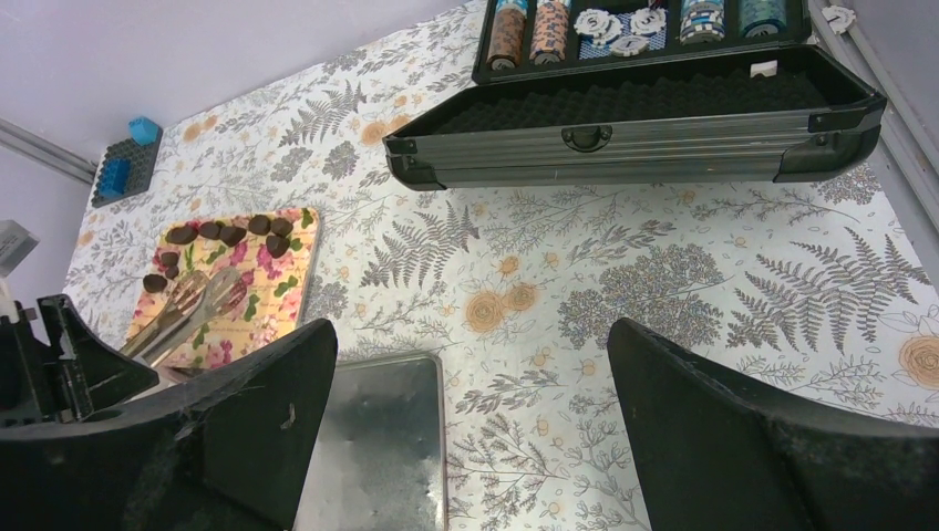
From where this photo was taken, how far away is the black case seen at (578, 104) in inches? Just the number.
18.5
which way to nudge the arm for the black case, left or right
right
